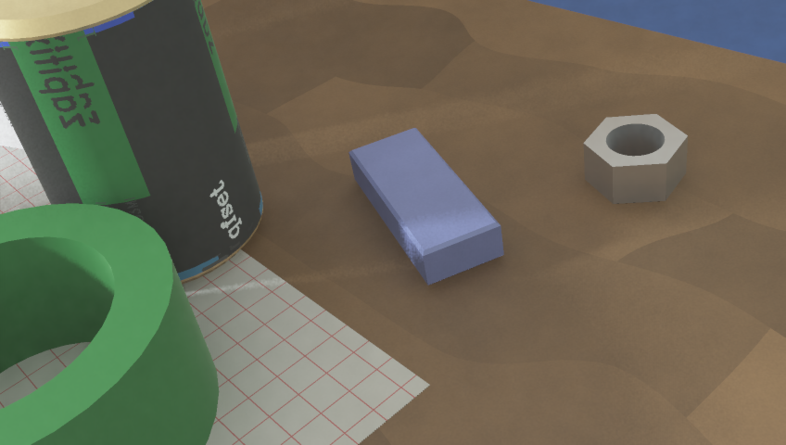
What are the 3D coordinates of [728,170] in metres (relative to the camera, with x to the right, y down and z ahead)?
(0.124, -0.019, 0.339)

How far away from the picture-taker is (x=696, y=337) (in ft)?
0.915

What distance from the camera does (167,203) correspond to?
31.2cm

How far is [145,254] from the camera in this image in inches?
10.83

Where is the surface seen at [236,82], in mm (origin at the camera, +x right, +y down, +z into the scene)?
(-77, -69, 453)

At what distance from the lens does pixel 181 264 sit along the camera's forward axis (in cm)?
32.8

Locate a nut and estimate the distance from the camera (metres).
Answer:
[635,171], 0.324 metres

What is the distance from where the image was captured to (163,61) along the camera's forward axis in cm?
28.9

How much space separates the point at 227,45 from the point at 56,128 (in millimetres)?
208

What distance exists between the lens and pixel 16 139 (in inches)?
16.96

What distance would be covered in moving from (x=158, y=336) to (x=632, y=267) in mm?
156

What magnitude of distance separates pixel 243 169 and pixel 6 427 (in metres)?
0.136

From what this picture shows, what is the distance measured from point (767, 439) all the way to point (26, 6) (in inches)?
9.76

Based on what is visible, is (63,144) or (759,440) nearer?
(759,440)

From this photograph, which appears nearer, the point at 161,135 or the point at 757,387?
the point at 757,387

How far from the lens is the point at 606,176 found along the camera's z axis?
0.331 meters

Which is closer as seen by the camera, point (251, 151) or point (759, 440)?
point (759, 440)

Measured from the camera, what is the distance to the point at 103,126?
0.949ft
